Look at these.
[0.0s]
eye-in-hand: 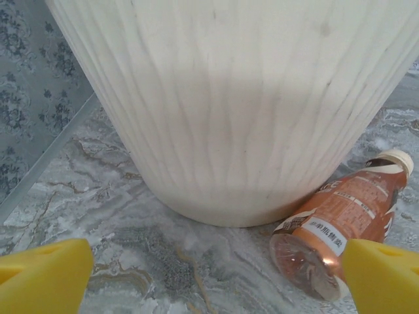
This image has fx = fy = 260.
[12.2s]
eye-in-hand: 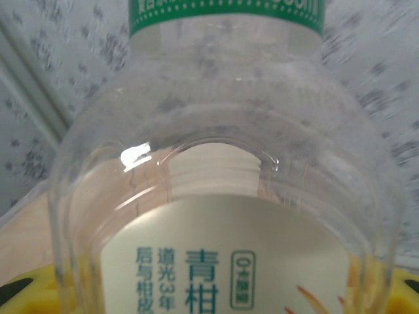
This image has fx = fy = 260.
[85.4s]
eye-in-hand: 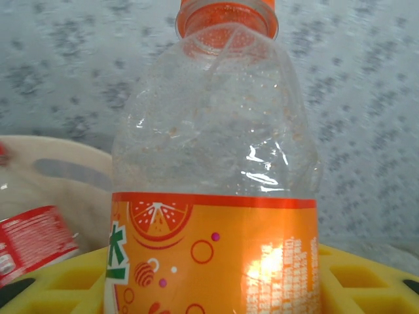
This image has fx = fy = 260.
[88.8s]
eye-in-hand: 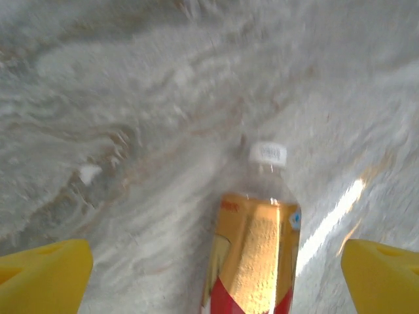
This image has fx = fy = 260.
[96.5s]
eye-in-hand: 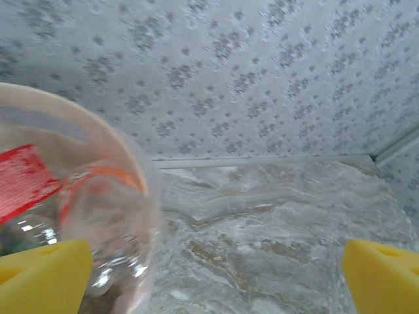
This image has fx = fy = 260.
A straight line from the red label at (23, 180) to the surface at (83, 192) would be 48 mm long.
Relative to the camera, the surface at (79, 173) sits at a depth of 214 mm.
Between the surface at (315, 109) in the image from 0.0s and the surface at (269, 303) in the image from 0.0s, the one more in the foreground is the surface at (315, 109) in the image from 0.0s.
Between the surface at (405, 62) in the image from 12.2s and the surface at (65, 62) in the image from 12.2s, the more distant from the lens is the surface at (65, 62) in the image from 12.2s.
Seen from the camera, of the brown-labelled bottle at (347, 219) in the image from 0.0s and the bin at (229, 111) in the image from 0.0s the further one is the brown-labelled bottle.
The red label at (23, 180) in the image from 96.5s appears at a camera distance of 201 mm.
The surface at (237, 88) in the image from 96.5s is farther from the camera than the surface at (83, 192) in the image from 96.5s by 254 mm.
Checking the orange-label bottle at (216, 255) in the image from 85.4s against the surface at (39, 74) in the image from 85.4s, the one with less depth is the orange-label bottle at (216, 255) in the image from 85.4s.
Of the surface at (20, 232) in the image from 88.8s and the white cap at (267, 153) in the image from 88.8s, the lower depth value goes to the white cap at (267, 153) in the image from 88.8s.
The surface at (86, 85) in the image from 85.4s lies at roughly 344 mm from the camera.
